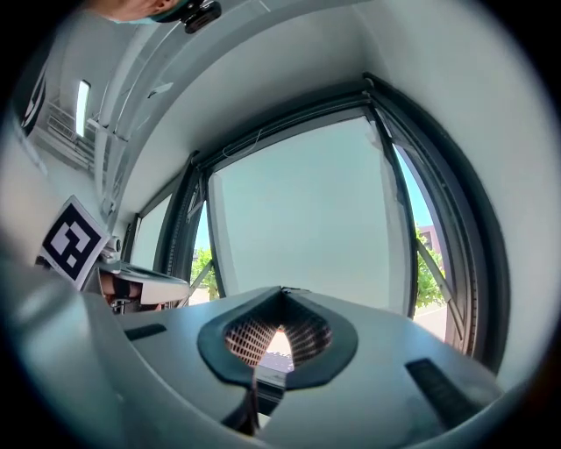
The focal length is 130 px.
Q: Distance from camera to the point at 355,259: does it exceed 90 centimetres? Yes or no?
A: No.
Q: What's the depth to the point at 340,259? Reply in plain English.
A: Seen from the camera, the point at 340,259 lies at a depth of 41.2 centimetres.
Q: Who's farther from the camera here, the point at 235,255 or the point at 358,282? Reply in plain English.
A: In this photo, of the point at 235,255 and the point at 358,282, the more distant one is the point at 235,255.
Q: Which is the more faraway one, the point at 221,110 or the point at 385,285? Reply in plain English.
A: Of the two, the point at 221,110 and the point at 385,285, the farther is the point at 221,110.
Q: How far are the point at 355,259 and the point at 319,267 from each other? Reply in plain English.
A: The point at 355,259 and the point at 319,267 sit about 12.5 centimetres from each other.
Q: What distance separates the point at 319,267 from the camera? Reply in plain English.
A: Looking through the camera, the point at 319,267 is about 44.0 centimetres away.
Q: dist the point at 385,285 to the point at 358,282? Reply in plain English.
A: The Euclidean distance from the point at 385,285 to the point at 358,282 measures 9.5 centimetres.
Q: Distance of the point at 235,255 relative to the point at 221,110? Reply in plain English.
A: distance from the point at 221,110 to the point at 235,255 is roughly 64.9 centimetres
